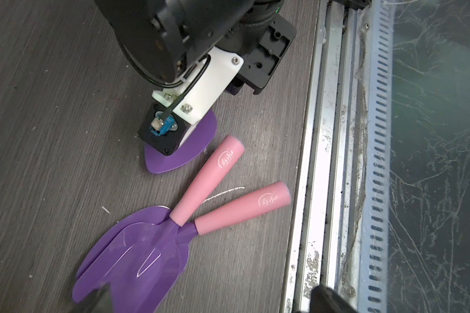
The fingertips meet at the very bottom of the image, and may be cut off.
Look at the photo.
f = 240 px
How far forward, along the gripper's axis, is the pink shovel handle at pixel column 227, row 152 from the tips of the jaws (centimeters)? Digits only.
16.0
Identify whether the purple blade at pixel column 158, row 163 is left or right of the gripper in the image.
left
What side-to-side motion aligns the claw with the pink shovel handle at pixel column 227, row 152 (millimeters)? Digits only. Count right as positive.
22
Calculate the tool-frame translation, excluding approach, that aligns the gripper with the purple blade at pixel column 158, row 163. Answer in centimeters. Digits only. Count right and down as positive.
(-4.9, 2.2)
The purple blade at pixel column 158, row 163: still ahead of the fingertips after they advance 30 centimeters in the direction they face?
No.
